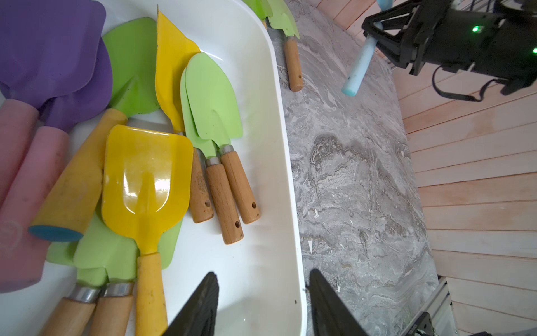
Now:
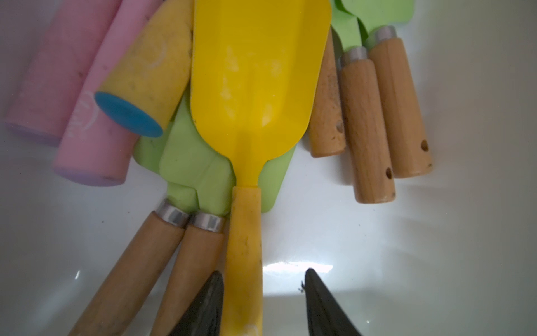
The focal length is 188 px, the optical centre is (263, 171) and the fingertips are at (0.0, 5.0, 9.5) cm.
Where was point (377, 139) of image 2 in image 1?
[228, 207]
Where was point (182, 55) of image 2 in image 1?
[96, 185]
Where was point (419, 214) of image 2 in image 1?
[262, 241]
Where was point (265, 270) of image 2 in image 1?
[168, 310]
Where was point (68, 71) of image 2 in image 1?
out of view
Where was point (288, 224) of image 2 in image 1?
[183, 270]
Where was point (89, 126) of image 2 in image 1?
[15, 246]
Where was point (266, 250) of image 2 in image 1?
[167, 294]
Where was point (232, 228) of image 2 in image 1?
[140, 286]
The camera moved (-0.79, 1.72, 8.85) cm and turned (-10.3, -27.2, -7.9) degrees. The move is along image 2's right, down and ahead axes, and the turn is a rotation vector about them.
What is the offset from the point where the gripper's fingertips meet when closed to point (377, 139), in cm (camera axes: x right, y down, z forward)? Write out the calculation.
In image 1: (228, 207)
Lens distortion: small
Corrected for the turn = (228, 207) rotated by (10.3, 27.2, 7.9) degrees = (317, 174)
Parallax in x = 317 - 377 = -60 px
Pixels from centre = 317 - 263 = 54 px
Depth = (focal length * move right - pixels from centre * move ahead) / parallax = (188 * (-0.79) - 54 * 8.85) / (-60) = (-148.52 - 477.9) / (-60) = -626.42 / (-60) = 10.4 cm
Right of the camera = (x - centre x) * depth / focal length = (377 - 263) * 10.4 / 188 = 6.3 cm
Down from the camera = (y - centre y) * depth / focal length = (139 - 171) * 10.4 / 188 = -1.8 cm
From the fingertips = (right, down, depth) - fingertips = (6.3, -1.8, 10.4) - (0.0, 5.0, 9.5) = (6.3, -6.8, 0.9) cm
If I closed now, would that point be between the fingertips? no
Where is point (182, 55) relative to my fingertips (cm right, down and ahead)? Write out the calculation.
In image 1: (96, 185)
Lens distortion: small, but non-square pixels can throw off triangulation
Depth by eye ≈ 8.1 cm
Right of the camera ≈ -3.5 cm
Down from the camera ≈ -4.7 cm
From the fingertips = (right, down, depth) - fingertips = (-3.5, -4.7, 8.1) - (0.0, 5.0, 9.5) = (-3.5, -9.7, -1.4) cm
If I closed now, would that point be between the fingertips? no
